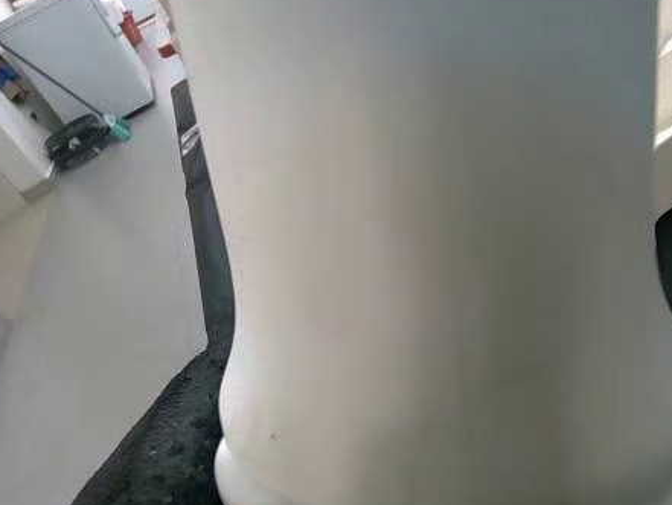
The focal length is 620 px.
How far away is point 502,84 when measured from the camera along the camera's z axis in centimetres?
5.6

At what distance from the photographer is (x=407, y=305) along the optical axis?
0.194 ft

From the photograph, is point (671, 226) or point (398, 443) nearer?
point (398, 443)

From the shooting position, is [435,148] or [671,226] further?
[671,226]

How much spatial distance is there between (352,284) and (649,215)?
0.03 meters

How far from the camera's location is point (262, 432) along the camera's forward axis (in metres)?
0.06

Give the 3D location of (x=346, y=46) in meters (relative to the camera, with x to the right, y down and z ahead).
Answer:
(0.001, -0.018, 0.057)

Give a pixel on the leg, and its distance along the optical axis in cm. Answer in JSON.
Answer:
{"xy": [451, 234], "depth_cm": 5.9}

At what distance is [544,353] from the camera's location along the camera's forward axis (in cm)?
5.8

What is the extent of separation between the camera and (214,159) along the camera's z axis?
0.07 meters

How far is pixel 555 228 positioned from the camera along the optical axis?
5.9cm

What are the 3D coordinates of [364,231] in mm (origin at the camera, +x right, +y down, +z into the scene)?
(3, -2, 60)

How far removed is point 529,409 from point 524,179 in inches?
0.86

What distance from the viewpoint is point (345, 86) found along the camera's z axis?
0.191 feet

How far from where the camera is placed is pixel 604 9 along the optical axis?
2.25 inches
